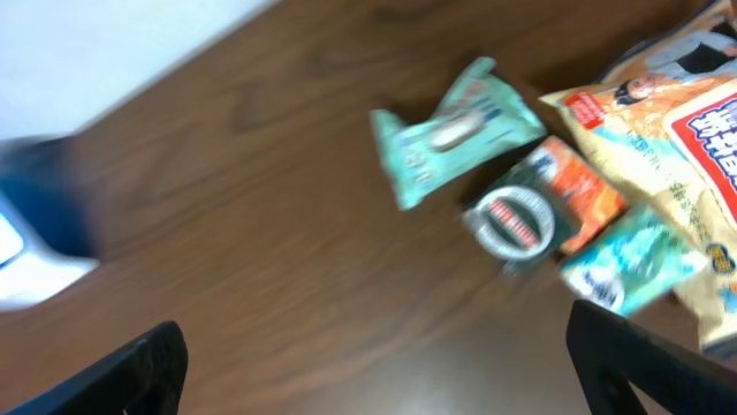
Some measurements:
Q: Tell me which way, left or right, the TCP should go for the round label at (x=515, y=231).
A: right
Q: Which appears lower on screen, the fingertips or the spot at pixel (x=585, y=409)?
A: the spot at pixel (x=585, y=409)
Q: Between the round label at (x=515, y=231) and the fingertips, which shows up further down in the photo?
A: the fingertips
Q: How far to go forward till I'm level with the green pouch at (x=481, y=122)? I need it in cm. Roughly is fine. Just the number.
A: 21
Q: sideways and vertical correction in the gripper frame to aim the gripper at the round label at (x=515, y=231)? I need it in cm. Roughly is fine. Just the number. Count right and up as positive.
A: (11, -6)
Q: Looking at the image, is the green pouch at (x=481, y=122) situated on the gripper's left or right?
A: right
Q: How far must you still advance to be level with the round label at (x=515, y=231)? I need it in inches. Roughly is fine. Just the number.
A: 7
